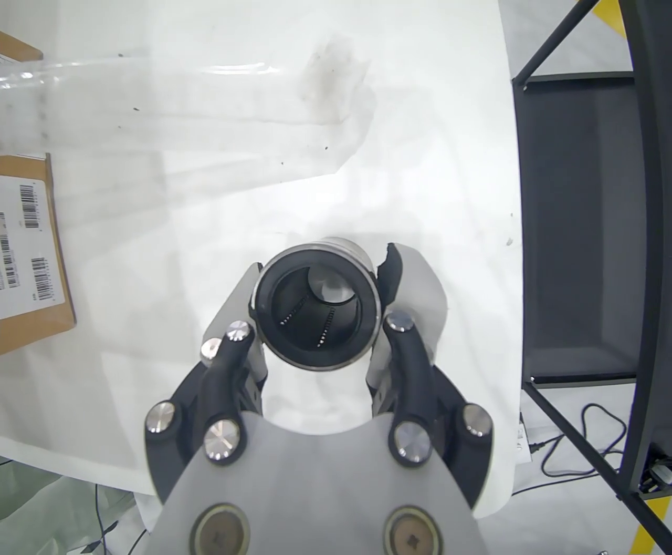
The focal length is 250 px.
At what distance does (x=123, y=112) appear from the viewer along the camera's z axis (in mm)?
168

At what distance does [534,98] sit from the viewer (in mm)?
598

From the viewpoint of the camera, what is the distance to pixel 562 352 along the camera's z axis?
65.4 centimetres

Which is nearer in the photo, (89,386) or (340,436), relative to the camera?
(340,436)

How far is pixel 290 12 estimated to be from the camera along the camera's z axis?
141mm

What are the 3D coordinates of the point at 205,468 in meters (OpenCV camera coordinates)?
(-0.027, 0.044, 0.052)

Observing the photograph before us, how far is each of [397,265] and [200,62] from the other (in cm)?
18.1

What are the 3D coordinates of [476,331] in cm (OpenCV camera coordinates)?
(9.3, 3.9, 15.2)

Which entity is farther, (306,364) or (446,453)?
(306,364)

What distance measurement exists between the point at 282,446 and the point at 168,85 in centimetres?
21.7

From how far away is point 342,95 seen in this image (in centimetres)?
14.4

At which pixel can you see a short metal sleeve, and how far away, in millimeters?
[318, 314], 117 millimeters

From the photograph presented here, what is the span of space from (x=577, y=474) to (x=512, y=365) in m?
1.088

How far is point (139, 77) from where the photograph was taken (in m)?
0.162

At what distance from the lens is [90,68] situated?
0.548 ft

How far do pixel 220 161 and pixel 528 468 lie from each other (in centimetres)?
117.1

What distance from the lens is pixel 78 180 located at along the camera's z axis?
0.183 m

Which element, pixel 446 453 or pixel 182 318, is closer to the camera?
pixel 446 453
